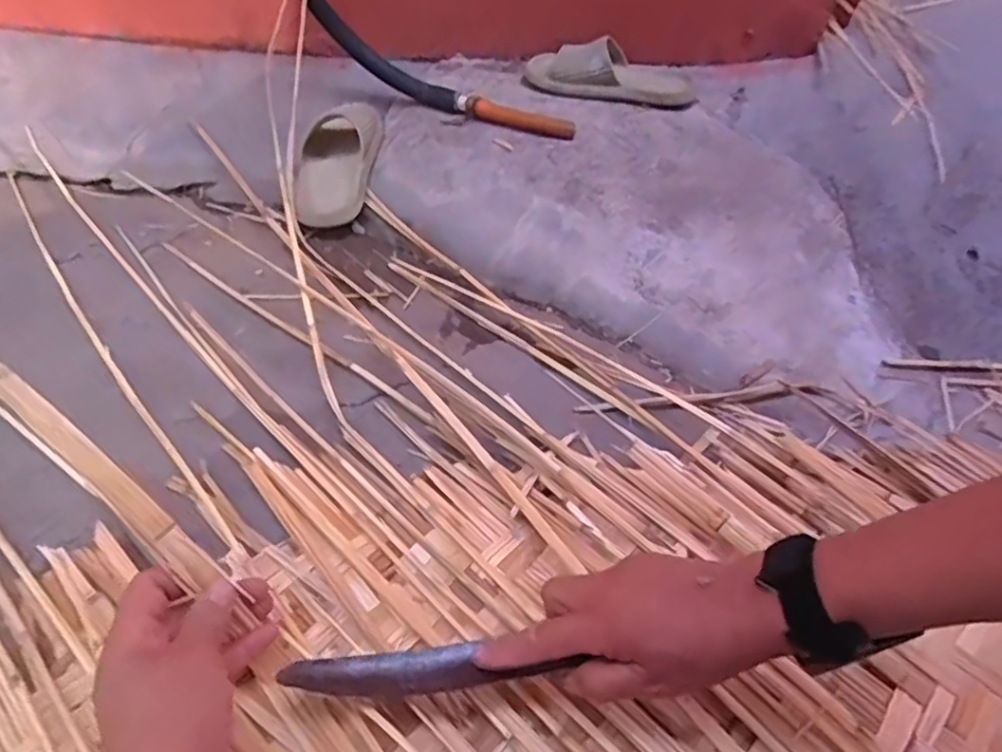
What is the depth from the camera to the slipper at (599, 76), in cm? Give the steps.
Opposite edges: (524, 67), (694, 87)
Real span parallel to the image plane ≈ 26.0 cm
Span in pixels = √((694 − 524)² + (87 − 67)²) = 171 px
Focal length ≈ 660 px
Depth = focal length × real span / span in pixels = 660 × 26.0 / 171 = 100.4 cm
